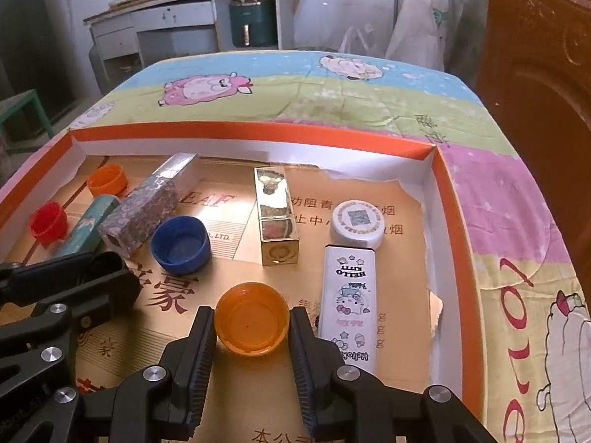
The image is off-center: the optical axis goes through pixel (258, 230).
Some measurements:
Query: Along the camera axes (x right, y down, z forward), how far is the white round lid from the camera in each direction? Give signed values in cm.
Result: (5.2, -0.8, 15.0)
